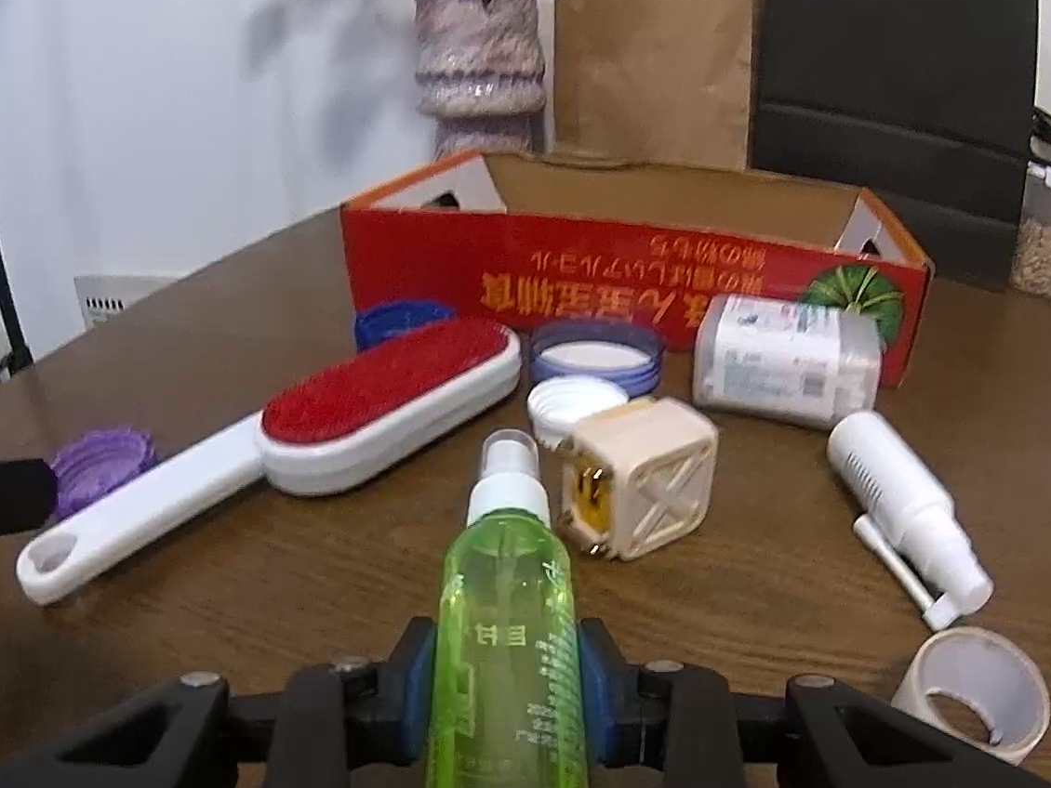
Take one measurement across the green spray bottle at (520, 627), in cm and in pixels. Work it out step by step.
Real span: about 2.7 cm
Endpoints: (437, 628), (577, 627)
Span in the image = sqrt((577 - 437)^2 + (628 - 627)^2) = 140 px
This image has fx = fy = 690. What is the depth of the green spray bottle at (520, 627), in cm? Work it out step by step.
Distance from the camera = focal length * real span / span in the image = 690 * 2.7 / 140 = 13.3 cm
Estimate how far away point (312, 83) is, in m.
0.768
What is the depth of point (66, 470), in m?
0.249
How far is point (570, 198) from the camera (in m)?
0.550
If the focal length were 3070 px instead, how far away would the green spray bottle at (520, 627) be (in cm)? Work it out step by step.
Distance from the camera = focal length * real span / span in the image = 3070 * 2.7 / 140 = 59.2 cm
